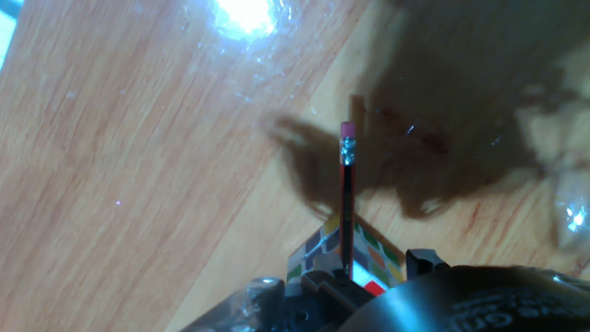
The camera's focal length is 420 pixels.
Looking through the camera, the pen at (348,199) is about 219 millimeters away.
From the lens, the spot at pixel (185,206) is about 280 millimeters away.
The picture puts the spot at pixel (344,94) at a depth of 249 millimeters.
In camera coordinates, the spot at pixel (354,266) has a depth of 233 millimeters.
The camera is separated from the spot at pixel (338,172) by 270 millimeters.
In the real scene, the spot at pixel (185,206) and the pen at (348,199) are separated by 119 millimeters, point to point.
